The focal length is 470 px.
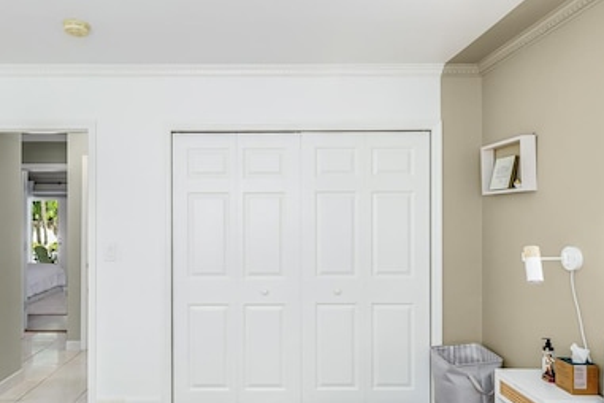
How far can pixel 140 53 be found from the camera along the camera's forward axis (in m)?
3.14

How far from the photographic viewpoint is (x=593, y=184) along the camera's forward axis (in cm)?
253

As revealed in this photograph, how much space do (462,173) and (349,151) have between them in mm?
844

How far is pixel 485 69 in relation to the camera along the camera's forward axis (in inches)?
143

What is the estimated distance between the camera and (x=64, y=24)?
2.64 metres

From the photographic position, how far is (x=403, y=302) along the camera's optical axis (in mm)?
3615

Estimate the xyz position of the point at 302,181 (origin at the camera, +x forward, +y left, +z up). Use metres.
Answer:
(3.58, 0.02, 0.14)

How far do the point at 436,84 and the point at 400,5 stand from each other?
1.13 metres

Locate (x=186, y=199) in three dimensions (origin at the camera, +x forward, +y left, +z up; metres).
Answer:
(3.47, 0.88, 0.02)

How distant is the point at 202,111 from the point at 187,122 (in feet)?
0.44

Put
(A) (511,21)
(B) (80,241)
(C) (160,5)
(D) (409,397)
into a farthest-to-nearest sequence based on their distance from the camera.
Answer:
(B) (80,241)
(D) (409,397)
(A) (511,21)
(C) (160,5)

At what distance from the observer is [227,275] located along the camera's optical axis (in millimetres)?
3483

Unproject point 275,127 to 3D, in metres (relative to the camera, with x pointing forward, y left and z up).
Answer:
(3.54, 0.22, 0.54)

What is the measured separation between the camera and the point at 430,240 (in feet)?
12.1

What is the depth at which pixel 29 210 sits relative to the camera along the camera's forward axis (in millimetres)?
8257

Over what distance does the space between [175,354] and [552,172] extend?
2.74 meters

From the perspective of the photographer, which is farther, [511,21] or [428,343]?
[428,343]

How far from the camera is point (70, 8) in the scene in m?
2.48

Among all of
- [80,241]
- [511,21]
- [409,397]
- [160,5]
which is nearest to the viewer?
[160,5]

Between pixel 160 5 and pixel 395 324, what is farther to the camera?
pixel 395 324

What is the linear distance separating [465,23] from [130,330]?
9.79 ft

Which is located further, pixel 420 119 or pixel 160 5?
pixel 420 119

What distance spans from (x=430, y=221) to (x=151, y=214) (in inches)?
82.1
